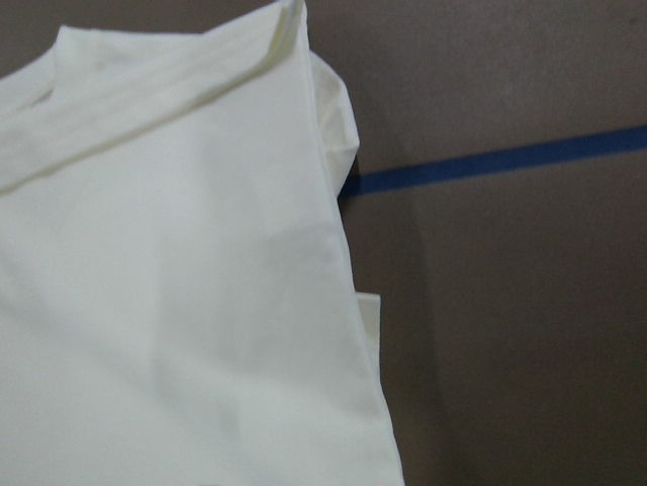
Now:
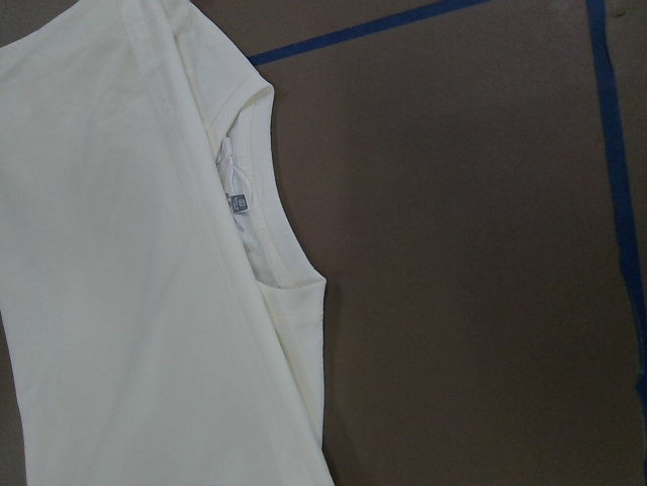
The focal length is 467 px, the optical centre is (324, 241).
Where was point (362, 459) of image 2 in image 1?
out of view
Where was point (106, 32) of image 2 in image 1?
out of view
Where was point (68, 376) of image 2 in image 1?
out of view
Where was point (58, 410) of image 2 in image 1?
out of view
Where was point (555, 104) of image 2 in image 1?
out of view
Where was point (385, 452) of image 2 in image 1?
out of view
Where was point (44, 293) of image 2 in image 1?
out of view
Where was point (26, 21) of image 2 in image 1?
out of view
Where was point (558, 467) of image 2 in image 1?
out of view
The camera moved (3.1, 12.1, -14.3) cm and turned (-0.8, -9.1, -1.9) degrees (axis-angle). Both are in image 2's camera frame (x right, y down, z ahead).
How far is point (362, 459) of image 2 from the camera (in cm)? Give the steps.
Match in image 1: out of view, so can't triangulate
Estimated depth ≈ 30.8 cm
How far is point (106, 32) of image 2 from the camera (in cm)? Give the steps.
Match in image 1: out of view, so can't triangulate
Estimated depth ≈ 45.4 cm
